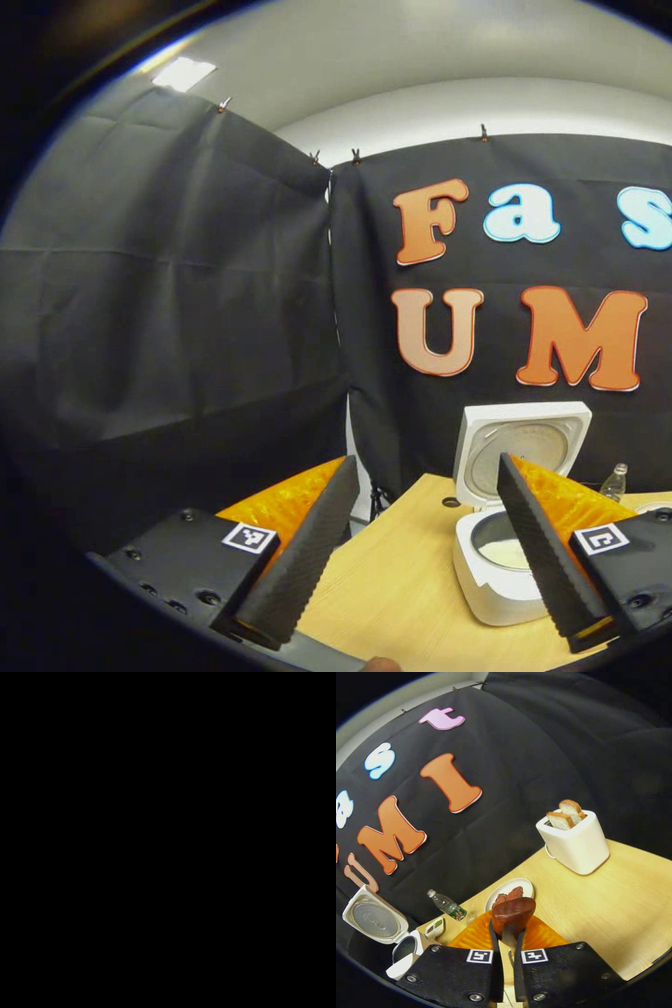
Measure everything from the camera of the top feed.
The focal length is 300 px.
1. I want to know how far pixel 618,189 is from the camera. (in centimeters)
About 45.0cm from the camera.
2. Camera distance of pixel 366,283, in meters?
Roughly 1.060m.
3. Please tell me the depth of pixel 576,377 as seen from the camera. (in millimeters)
578mm, roughly.
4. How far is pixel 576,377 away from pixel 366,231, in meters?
Roughly 0.901m.
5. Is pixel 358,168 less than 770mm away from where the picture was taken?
No
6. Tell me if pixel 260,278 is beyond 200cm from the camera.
No
